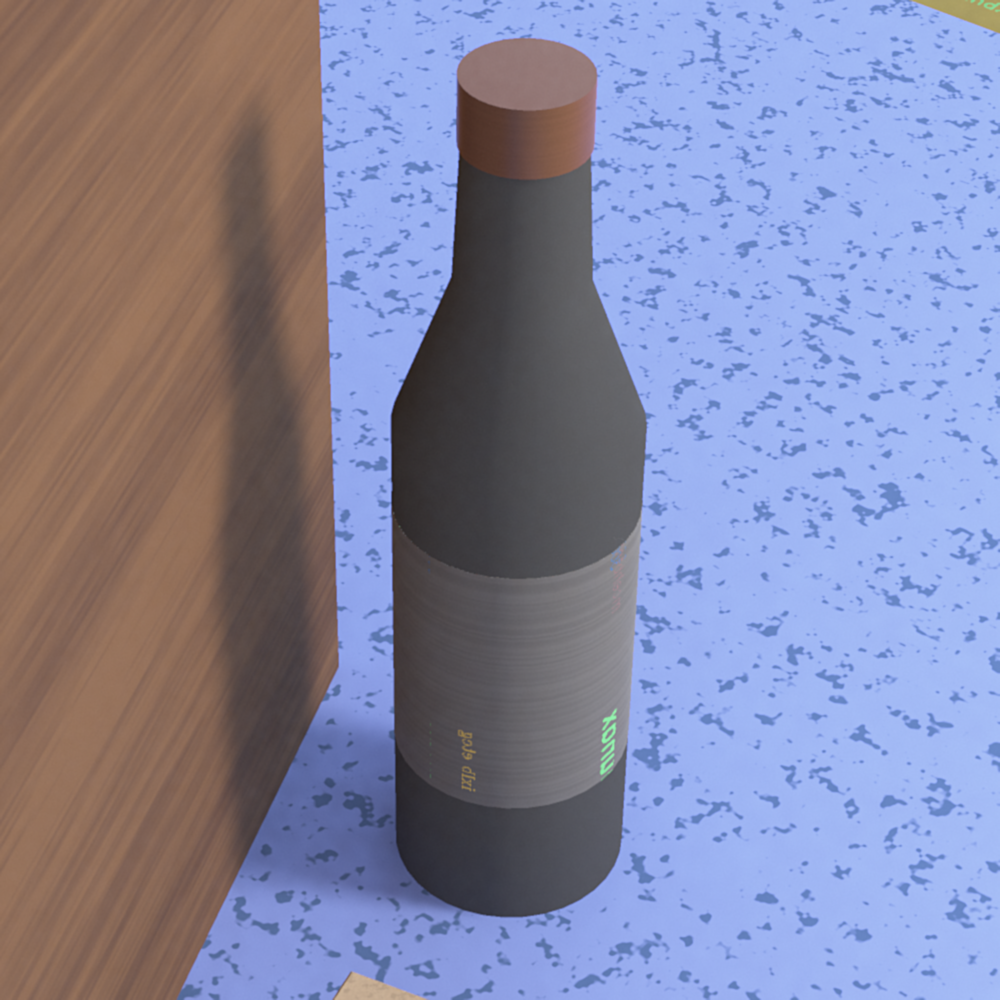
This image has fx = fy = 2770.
Note to self: check how much farther point (x=194, y=929) is from the camera than point (x=478, y=116).

Around 11.0 centimeters.

Note to self: check how much farther point (x=150, y=453) is from the camera than point (x=17, y=42).

Around 10.9 centimeters.

Note to self: check how much farther point (x=413, y=45) is from the camera than point (x=150, y=982).

Around 38.7 centimeters.

Check whether the distance from the camera to the bottle at (x=516, y=515) exceeds 34 centimeters. Reply YES or NO.

YES.

